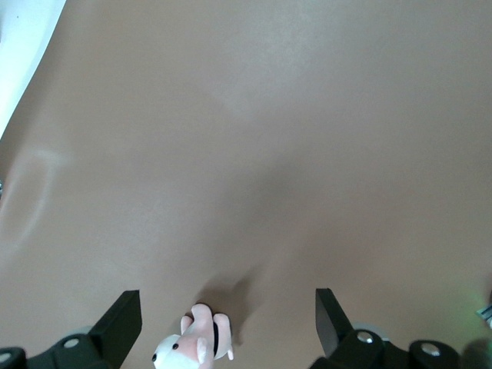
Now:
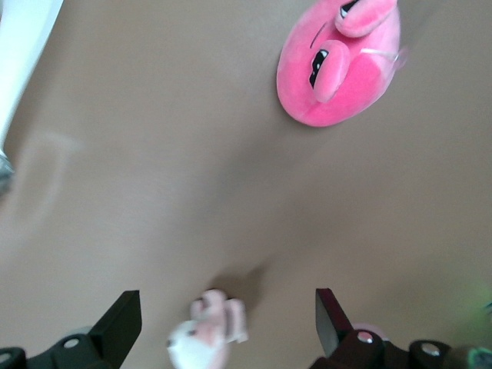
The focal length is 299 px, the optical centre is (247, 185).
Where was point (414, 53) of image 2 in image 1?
[377, 64]
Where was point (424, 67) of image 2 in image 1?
[388, 76]
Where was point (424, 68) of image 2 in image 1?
[388, 78]
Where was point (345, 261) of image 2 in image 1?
[330, 270]
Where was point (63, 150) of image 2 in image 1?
[51, 165]
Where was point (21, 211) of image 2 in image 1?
[8, 227]
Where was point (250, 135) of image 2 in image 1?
[229, 145]
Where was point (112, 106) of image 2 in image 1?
[99, 121]
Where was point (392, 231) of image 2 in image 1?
[373, 237]
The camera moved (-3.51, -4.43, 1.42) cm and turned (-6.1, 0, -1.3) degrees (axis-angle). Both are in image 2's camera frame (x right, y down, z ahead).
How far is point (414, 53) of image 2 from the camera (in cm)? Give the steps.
Match in image 1: (377, 64)
Lens distortion: small
Corrected for the turn = (377, 64) rotated by (6.1, 0, 1.3) degrees = (387, 28)
Shift in x = 387 - 414 = -27 px
Pixels from centre = 387 - 247 = 140 px
Depth = (focal length * move right - pixels from centre * move ahead) / shift = (299 * (-3.51) - 140 * 1.42) / (-27) = (-1049.49 - 198.8) / (-27) = -1248.29 / (-27) = 46.2 cm
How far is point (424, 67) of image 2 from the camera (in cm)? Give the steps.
Match in image 1: (388, 76)
Lens distortion: small
Corrected for the turn = (388, 76) rotated by (6.1, 0, 1.3) degrees = (397, 42)
Shift in x = 397 - 424 = -27 px
Pixels from centre = 397 - 247 = 150 px
Depth = (focal length * move right - pixels from centre * move ahead) / shift = (299 * (-3.51) - 150 * 1.42) / (-27) = (-1049.49 - 213) / (-27) = -1262.49 / (-27) = 46.8 cm
